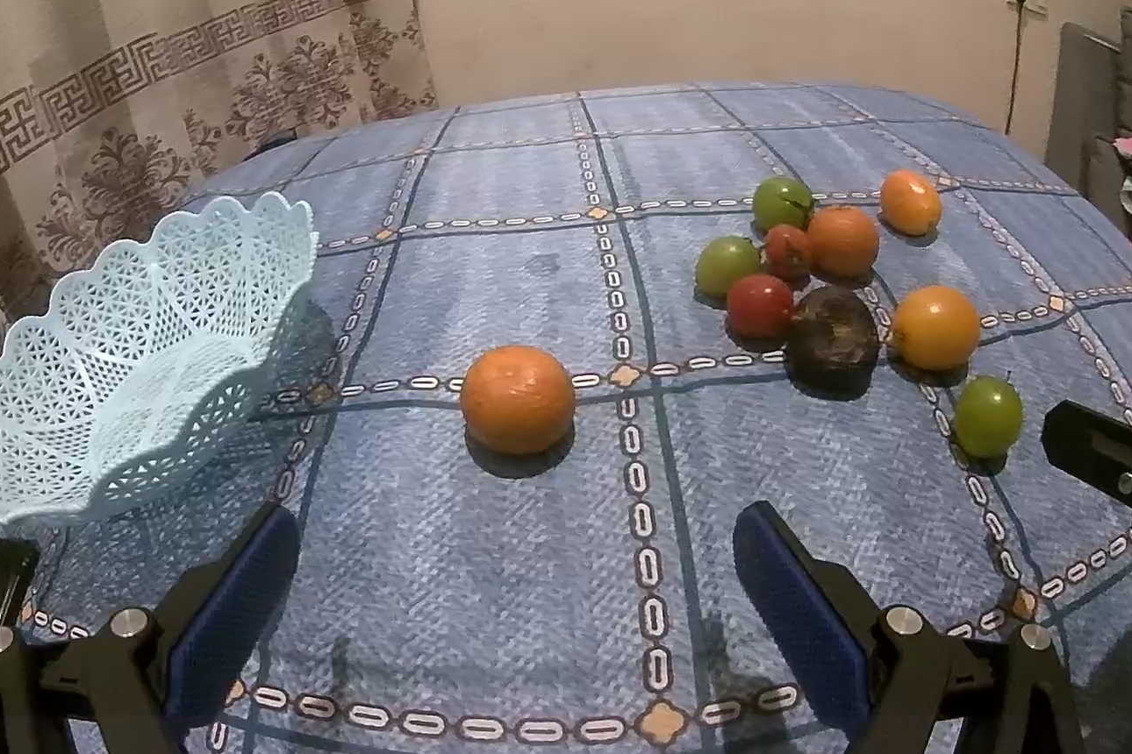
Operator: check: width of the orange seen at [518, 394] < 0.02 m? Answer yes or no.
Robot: no
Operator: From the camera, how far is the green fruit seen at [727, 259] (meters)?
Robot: 0.217
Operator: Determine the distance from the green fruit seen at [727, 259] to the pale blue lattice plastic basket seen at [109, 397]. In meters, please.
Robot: 0.322
